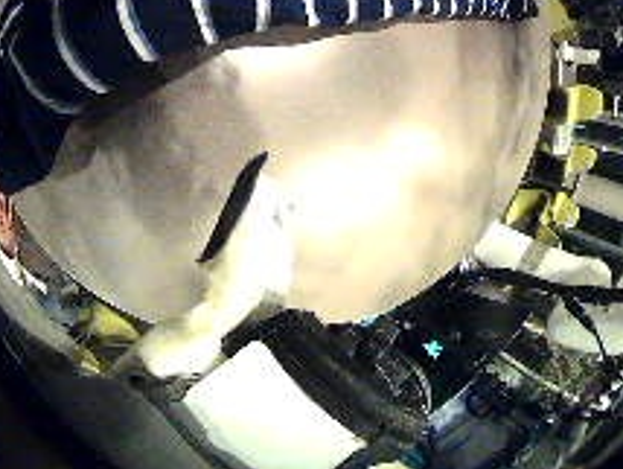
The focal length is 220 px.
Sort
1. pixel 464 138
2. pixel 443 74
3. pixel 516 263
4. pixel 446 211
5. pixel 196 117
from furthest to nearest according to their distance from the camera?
pixel 516 263 > pixel 446 211 > pixel 464 138 > pixel 443 74 > pixel 196 117

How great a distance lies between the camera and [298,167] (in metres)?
0.150

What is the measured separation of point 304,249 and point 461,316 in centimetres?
45.7

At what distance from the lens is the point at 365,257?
0.726ft

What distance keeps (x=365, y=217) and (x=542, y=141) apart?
3.486m

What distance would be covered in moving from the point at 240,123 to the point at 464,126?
22.5cm

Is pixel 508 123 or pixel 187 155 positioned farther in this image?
pixel 508 123

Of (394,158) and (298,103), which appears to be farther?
(394,158)

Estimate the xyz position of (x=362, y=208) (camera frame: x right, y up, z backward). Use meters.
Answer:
(0.043, 0.021, -0.188)

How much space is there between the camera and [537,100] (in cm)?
21.9

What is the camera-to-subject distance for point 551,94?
122.9 centimetres

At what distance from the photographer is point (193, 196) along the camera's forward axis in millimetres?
138

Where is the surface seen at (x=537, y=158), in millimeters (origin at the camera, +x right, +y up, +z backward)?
(2984, 713, -1868)

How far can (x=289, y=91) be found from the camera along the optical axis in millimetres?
120

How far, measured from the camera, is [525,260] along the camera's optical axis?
0.316 m

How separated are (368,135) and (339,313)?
7.58 inches

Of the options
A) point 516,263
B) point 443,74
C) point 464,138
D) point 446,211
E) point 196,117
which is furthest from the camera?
point 516,263

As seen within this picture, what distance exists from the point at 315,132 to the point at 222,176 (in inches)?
2.70

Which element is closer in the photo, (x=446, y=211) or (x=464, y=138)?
(x=464, y=138)

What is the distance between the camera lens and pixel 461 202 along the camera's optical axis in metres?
0.243

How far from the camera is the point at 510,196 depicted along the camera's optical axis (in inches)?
12.11

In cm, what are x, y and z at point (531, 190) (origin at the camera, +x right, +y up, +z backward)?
(253.2, 26.1, -178.2)

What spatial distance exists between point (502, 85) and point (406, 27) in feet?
0.627
